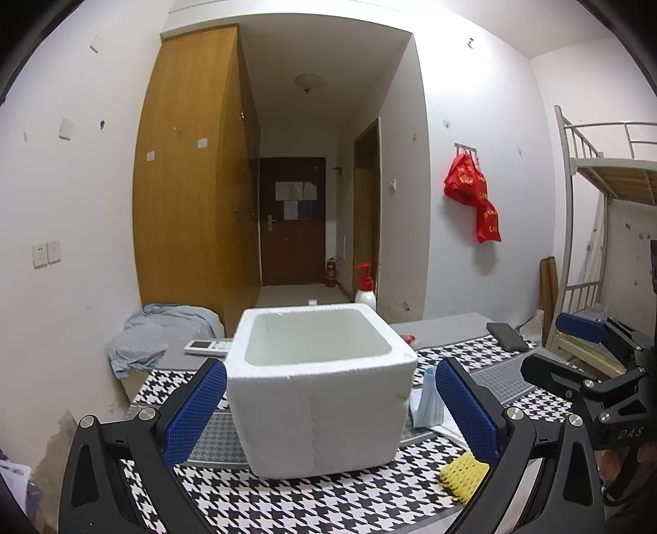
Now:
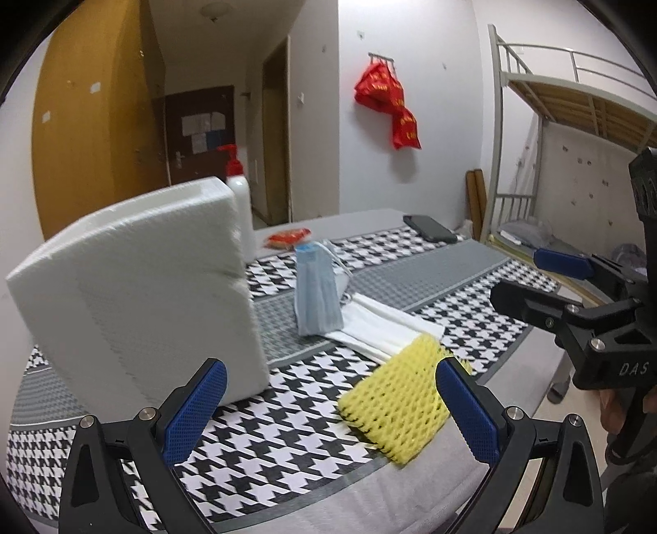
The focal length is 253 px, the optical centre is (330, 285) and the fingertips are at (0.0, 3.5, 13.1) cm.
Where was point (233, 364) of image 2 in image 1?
[382, 445]
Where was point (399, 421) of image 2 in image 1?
[475, 483]
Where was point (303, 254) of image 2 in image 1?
[429, 376]
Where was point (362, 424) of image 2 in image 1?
[452, 485]
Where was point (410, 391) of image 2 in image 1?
[483, 466]
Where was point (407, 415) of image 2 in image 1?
[479, 481]
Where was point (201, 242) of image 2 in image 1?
[395, 382]
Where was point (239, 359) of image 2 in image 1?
[387, 443]
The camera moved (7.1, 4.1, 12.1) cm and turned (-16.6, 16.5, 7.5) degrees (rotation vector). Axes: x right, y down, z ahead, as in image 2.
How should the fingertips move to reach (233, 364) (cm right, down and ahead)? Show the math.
Match in image 1: (382, 445)
Lens distortion: too large to triangulate
Depth by eye ≈ 16.8 cm
Right of the camera ≈ -7.0 cm
Down from the camera ≈ 5.7 cm
From the fingertips = (right, down, depth) − fingertips = (-7.0, 5.7, 16.8) − (0.0, 3.5, 13.1) = (-7.0, 2.2, 3.7) cm
Between the fingers? no
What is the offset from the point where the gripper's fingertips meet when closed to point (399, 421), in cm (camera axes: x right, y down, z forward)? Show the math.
Match in image 1: (475, 483)
Lens distortion: too large to triangulate
Depth by eye ≈ 15.9 cm
Right of the camera ≈ 5.0 cm
Down from the camera ≈ 9.8 cm
From the fingertips = (right, down, depth) − fingertips = (5.0, 9.8, 15.9) − (0.0, 3.5, 13.1) = (5.0, 6.3, 2.8) cm
Between the fingers? no
